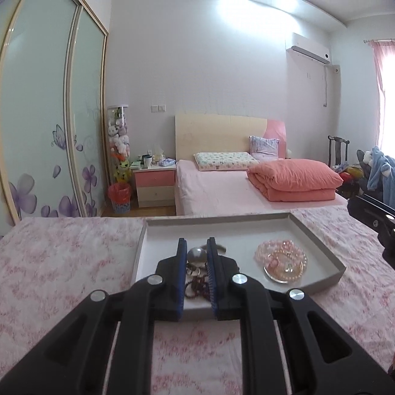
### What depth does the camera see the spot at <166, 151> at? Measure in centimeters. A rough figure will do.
220 cm.

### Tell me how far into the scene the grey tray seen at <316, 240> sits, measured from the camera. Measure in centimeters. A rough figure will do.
30 cm.

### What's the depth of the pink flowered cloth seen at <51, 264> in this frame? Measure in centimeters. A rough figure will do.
25 cm.

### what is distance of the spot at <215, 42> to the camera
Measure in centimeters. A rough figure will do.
173 cm.

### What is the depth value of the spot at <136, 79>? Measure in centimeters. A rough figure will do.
181 cm.

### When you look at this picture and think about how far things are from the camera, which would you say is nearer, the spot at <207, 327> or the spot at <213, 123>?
The spot at <207, 327>.

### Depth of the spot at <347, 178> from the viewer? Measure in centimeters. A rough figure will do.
173 cm.

